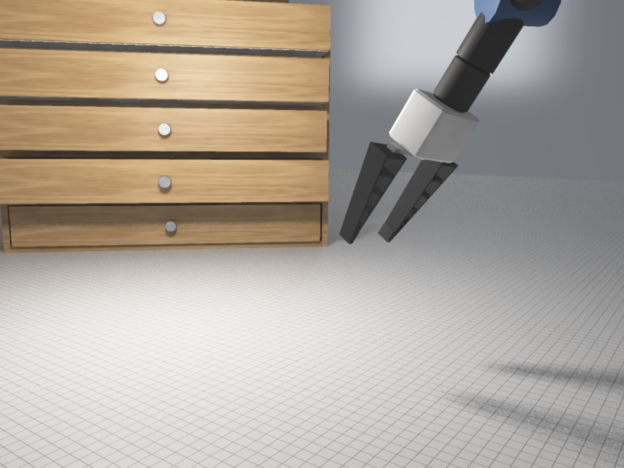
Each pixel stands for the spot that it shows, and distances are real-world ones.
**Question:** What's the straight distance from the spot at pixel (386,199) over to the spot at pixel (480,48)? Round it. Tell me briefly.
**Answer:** Roughly 208 centimetres in a straight line.

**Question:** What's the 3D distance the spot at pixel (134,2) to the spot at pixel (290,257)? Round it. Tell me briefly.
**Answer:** They're about 63 centimetres apart.

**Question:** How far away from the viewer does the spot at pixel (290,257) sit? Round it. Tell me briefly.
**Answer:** About 129 centimetres.

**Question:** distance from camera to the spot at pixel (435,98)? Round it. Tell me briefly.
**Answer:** Somewhere near 56 centimetres.

